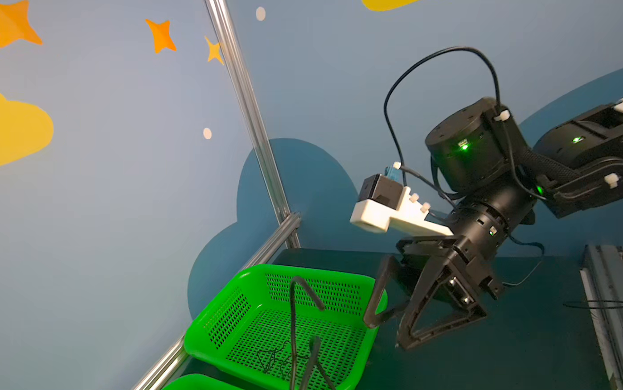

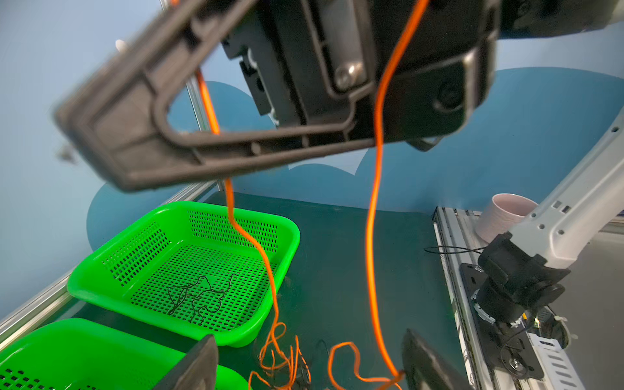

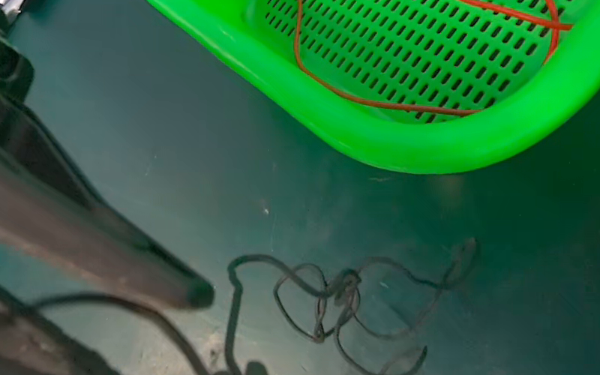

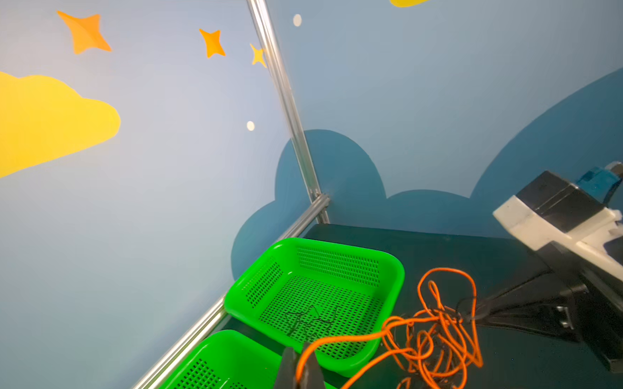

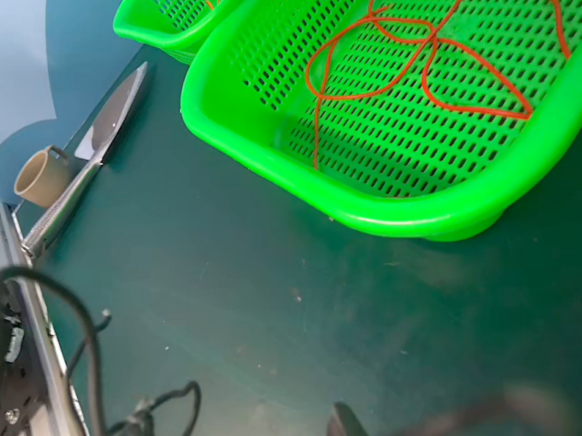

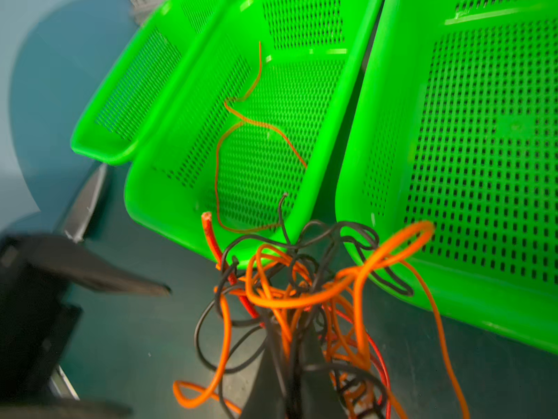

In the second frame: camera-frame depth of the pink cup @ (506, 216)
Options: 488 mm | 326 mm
488 mm
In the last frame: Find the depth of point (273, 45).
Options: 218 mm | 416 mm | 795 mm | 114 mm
416 mm
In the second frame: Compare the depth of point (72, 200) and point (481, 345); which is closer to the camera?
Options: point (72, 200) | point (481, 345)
point (481, 345)
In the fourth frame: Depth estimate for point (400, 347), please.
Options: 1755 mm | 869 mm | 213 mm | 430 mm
430 mm
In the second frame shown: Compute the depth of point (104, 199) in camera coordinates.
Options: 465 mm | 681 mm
465 mm
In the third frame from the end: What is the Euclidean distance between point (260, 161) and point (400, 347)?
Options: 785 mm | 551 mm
551 mm
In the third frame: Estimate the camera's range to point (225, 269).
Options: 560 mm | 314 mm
314 mm
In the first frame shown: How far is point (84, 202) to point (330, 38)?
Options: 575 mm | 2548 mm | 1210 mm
575 mm
